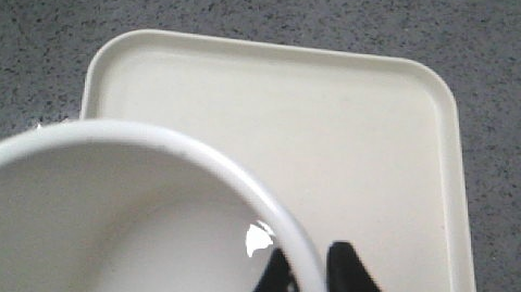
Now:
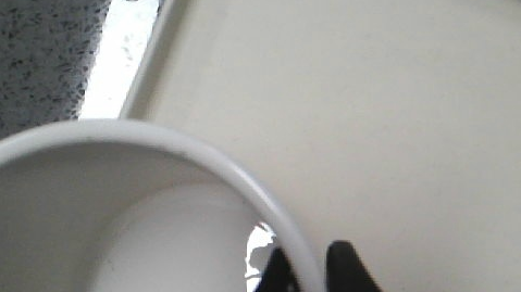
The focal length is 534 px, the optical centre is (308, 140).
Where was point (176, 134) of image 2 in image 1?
moved
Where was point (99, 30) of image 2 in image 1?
hidden
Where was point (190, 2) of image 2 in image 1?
[93, 113]
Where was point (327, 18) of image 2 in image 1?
[192, 103]
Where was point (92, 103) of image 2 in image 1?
hidden
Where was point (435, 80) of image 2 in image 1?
[275, 127]
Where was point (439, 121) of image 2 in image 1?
[284, 153]
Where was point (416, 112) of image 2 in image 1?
[267, 151]
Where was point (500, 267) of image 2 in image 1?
[348, 240]
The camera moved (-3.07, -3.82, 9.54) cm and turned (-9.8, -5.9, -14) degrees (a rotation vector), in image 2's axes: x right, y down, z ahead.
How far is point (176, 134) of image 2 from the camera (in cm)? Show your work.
In image 1: it moved, so can't triangulate
Depth ≈ 10.6 cm
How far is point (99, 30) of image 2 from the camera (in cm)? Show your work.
In image 1: hidden, so can't triangulate
Depth ≈ 20.3 cm
